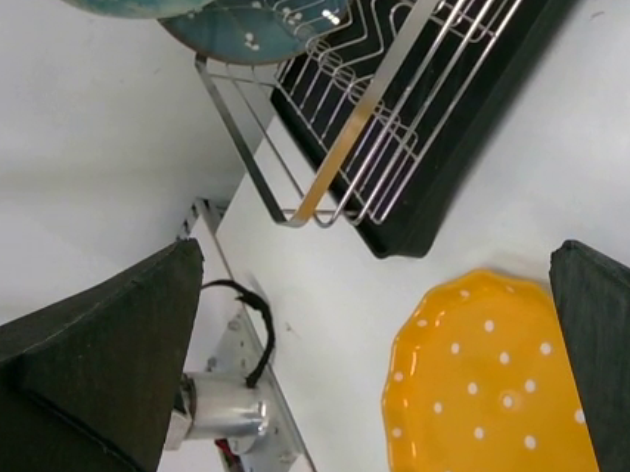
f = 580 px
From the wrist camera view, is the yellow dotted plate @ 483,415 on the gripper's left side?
no
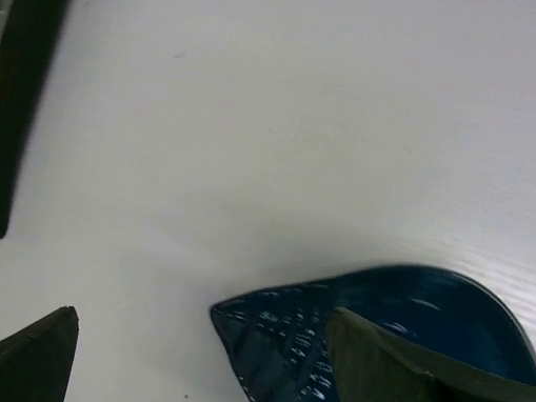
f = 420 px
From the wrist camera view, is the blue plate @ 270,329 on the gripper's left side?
no
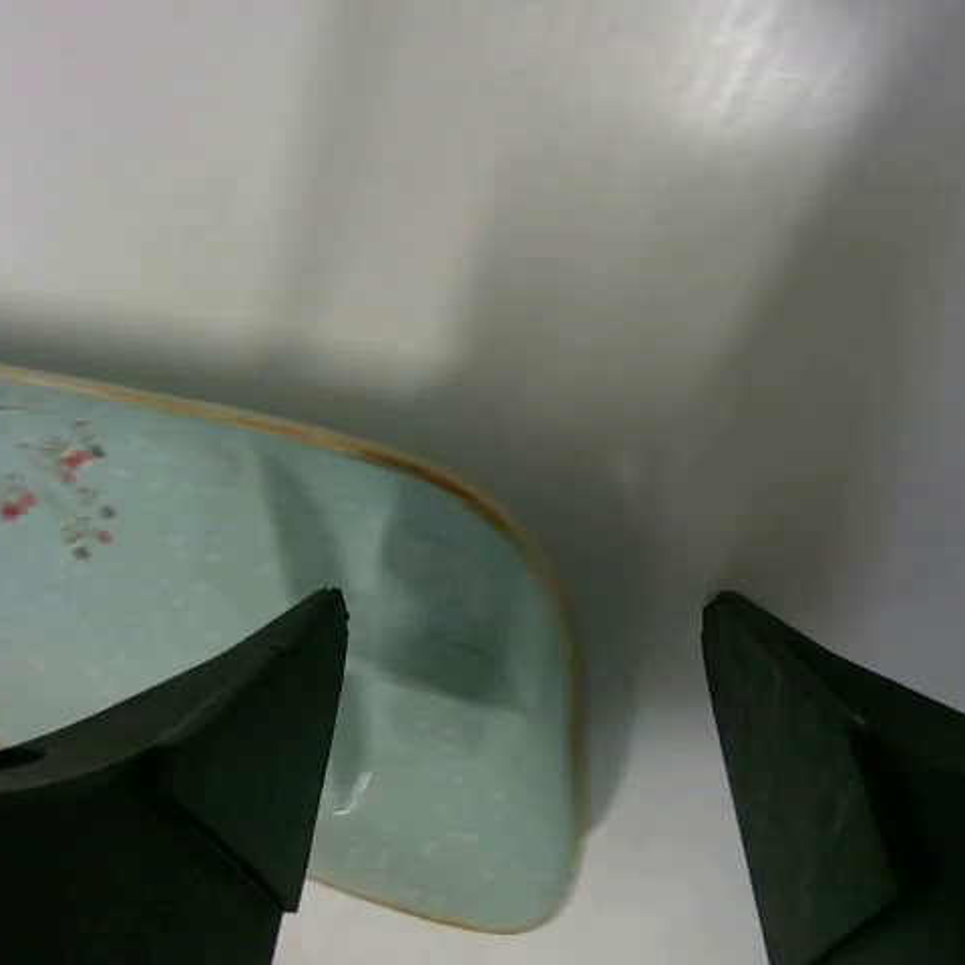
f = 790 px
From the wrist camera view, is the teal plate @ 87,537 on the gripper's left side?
yes
